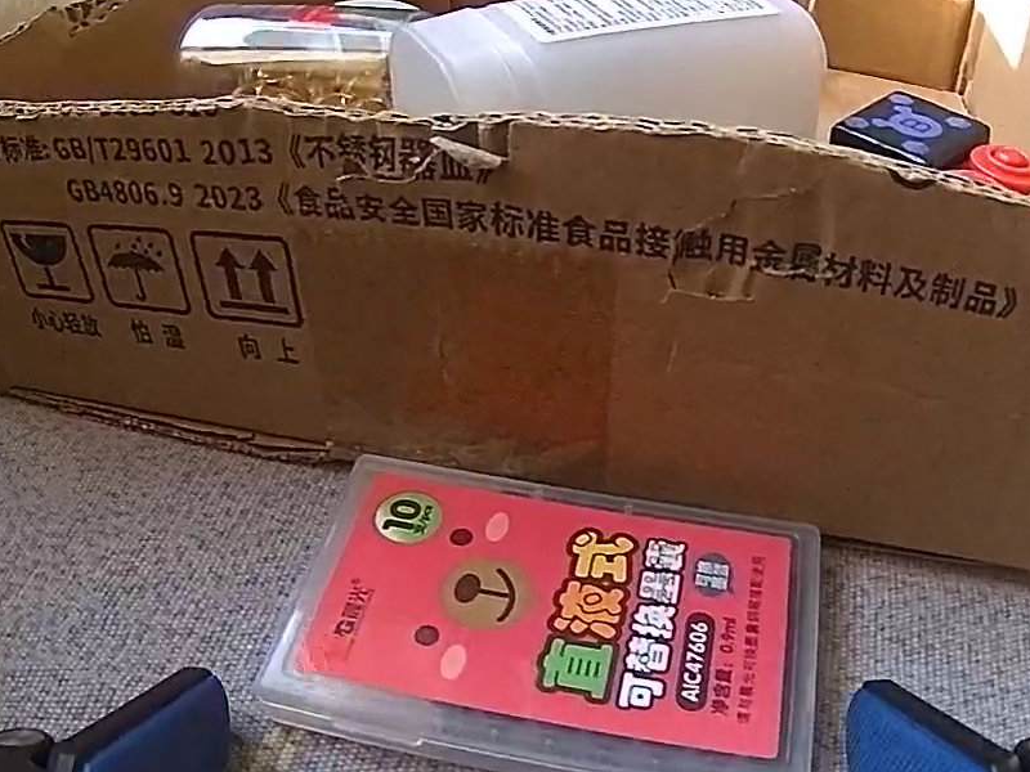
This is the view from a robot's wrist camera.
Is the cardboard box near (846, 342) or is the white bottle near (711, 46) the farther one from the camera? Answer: white bottle
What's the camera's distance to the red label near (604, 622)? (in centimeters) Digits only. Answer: 15.6
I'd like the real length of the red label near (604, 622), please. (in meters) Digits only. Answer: 0.078
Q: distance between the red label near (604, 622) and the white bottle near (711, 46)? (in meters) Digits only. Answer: 0.112
